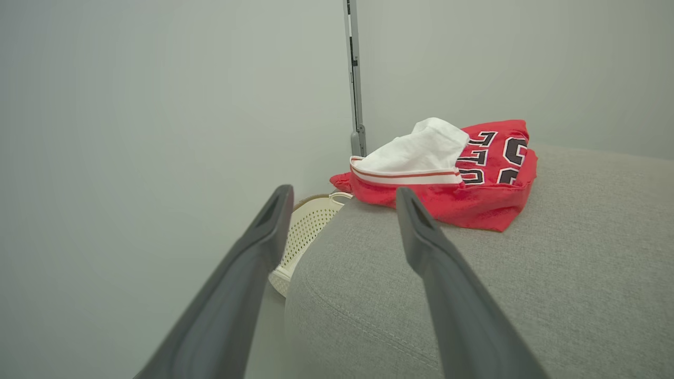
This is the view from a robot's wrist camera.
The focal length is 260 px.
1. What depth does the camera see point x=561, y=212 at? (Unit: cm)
30.6 centimetres.
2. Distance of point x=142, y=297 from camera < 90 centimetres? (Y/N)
Y.
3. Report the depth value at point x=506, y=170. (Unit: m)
0.318 metres.
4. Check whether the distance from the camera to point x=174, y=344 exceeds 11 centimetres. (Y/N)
N.
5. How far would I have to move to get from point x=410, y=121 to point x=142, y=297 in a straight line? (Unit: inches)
37.0 inches.
